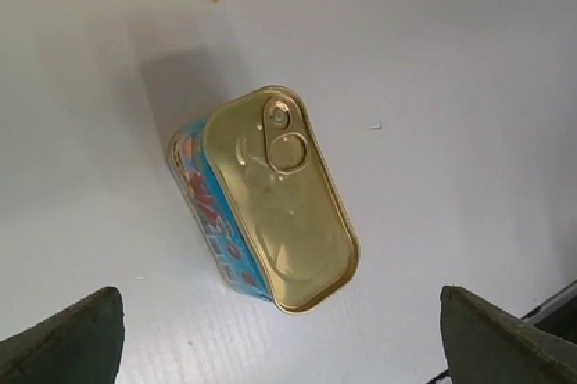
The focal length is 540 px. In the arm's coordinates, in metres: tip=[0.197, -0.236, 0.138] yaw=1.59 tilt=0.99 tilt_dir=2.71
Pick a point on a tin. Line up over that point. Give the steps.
Tin: pixel (248, 167)
Going straight down, the gripper lands at: (133, 270)
Gap right in the image ≈ 0.036 m
Gap up in the image ≈ 0.046 m
Image right, in the arm's axes = (cos(yaw), sin(yaw)) = (cos(1.59), sin(1.59)) = (-0.019, 1.000)
Image up, in the arm's axes = (-sin(yaw), cos(yaw)) = (-1.000, -0.019)
Move = gap right × image right + gap up × image up = 0.036 × (-0.019, 1.000) + 0.046 × (-1.000, -0.019) = (-0.047, 0.035) m
Goal = tip + move = (0.197, -0.236) + (-0.047, 0.035) = (0.150, -0.201) m
Length of the move = √((-0.047)² + 0.035²) = 0.059 m
Already lined up (within 0.02 m)? 0.059 ≥ 0.02, so no
